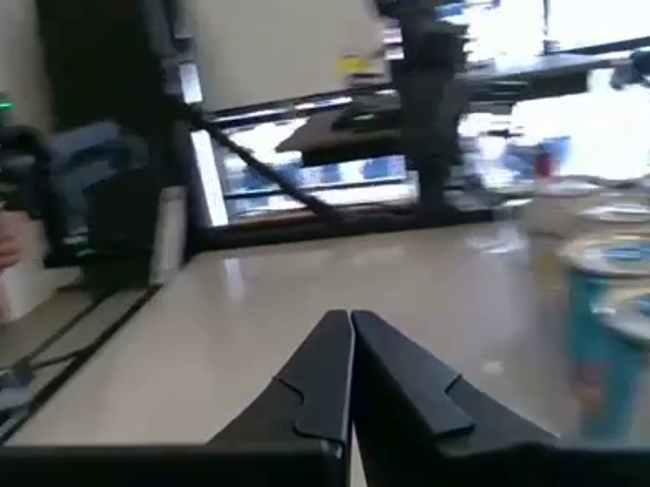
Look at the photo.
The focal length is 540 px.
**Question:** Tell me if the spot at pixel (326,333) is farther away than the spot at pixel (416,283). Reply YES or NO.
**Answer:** NO.

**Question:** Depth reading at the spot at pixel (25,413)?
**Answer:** 455 mm.

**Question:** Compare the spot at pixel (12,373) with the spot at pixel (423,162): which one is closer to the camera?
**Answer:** The spot at pixel (12,373).

